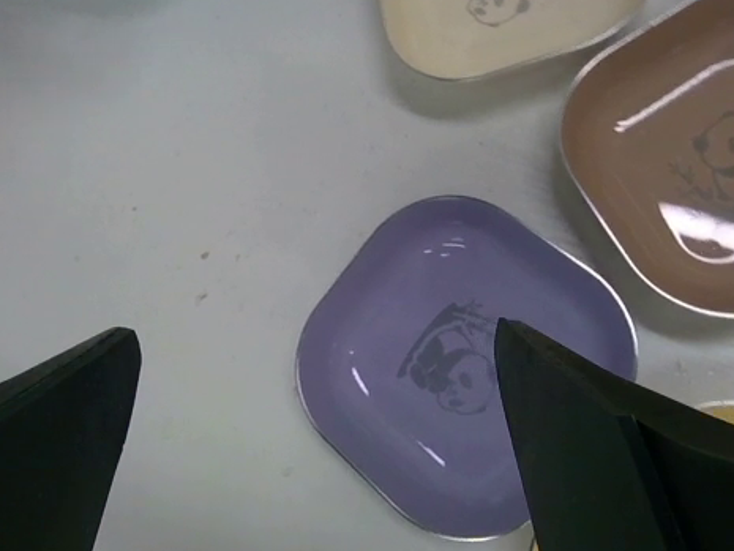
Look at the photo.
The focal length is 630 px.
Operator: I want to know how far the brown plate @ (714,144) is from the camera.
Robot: About 12.2 inches.
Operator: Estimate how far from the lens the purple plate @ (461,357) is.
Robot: About 13.0 inches.
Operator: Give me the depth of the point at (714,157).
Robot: About 12.1 inches.
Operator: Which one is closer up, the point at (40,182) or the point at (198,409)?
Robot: The point at (198,409).
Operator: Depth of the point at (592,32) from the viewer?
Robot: About 13.5 inches.
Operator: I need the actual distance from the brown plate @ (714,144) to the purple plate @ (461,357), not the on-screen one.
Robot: About 6.4 inches.
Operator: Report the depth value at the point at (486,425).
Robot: About 12.5 inches.
